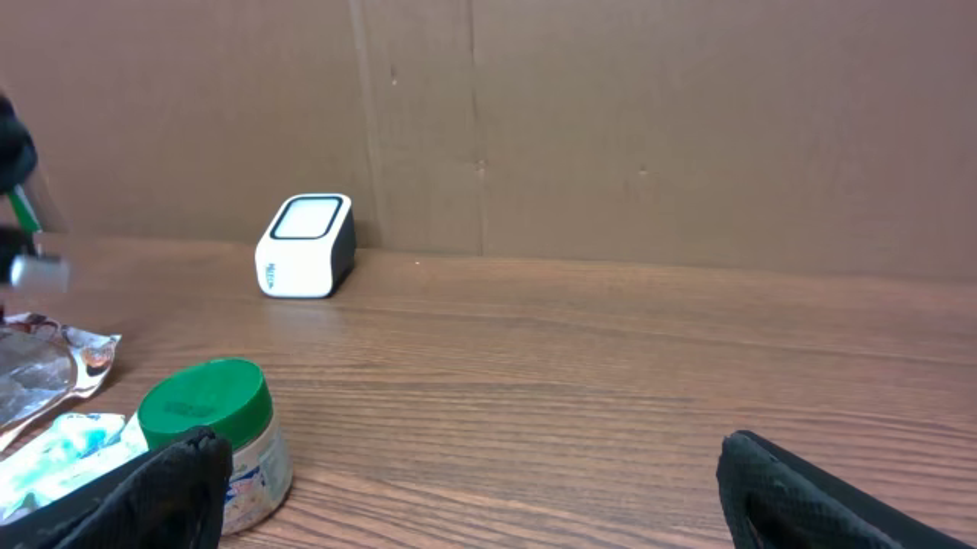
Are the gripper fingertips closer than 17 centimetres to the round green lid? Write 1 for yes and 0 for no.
0
